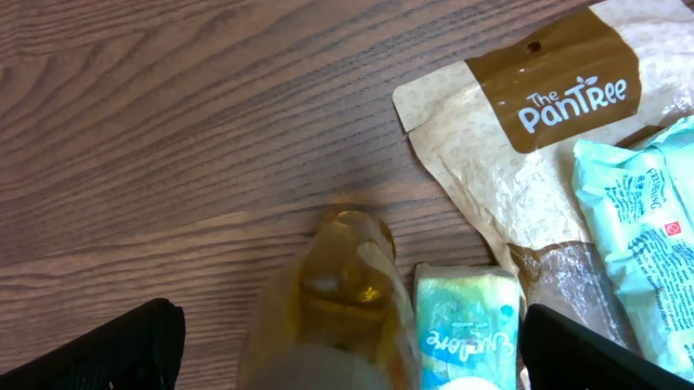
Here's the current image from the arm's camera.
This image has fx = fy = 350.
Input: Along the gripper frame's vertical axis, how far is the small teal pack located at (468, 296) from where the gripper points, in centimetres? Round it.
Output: Move 5 cm down.
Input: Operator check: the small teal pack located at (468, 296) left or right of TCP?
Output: Right, judging by the image.
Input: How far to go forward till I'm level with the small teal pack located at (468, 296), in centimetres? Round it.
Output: It's 6 cm.
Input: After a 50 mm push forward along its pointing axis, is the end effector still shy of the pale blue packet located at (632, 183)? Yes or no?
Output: yes
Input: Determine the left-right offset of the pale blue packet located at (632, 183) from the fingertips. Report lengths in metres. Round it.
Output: It comes to 0.12 m to the right.
